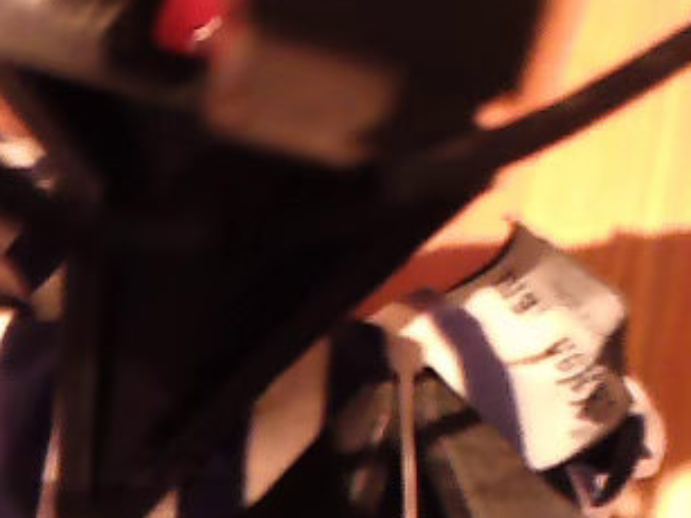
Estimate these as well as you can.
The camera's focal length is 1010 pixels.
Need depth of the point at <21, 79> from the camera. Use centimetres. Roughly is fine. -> Its depth is about 11 centimetres.
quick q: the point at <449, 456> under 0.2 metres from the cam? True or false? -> True
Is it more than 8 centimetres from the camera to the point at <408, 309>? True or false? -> True
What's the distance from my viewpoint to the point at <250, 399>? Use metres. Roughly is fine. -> The depth is 0.14 metres.
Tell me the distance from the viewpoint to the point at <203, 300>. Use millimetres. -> Close to 131 millimetres.
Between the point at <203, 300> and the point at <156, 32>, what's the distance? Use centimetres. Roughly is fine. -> 4 centimetres
